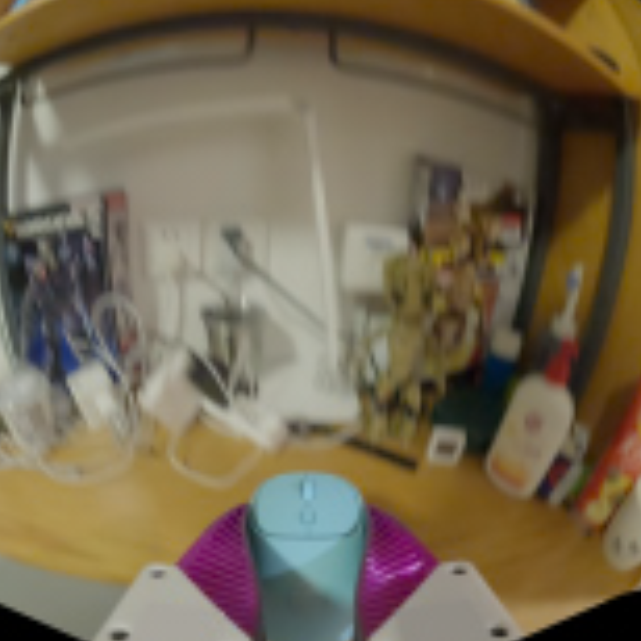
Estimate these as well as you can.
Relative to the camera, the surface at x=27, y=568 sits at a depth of 197 mm.
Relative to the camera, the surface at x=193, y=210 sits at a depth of 482 mm.
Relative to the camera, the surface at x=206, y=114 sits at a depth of 428 mm.
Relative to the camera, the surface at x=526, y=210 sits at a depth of 472 mm.
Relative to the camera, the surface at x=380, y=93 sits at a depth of 448 mm.
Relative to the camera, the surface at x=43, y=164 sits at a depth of 403 mm.
